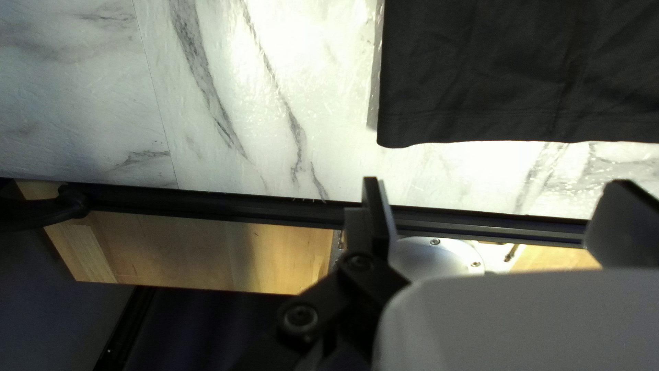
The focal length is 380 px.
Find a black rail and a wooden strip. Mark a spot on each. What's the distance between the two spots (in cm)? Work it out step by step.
Black rail: pixel (226, 208), depth ≈ 32.2 cm
Wooden strip: pixel (206, 255), depth ≈ 39.4 cm
Difference in the image plane ≈ 6.5 cm
Depth difference = 39.4 − 32.2 = 7.2 cm
Straight-line distance = √(difference in the image plane² + depth difference²) = √(6.5² + 7.2²) = 9.7 cm
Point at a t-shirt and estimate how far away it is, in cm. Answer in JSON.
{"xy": [507, 75], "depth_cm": 24.3}
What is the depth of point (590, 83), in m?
0.24
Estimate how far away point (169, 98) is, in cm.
26.4
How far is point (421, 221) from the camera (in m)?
0.34
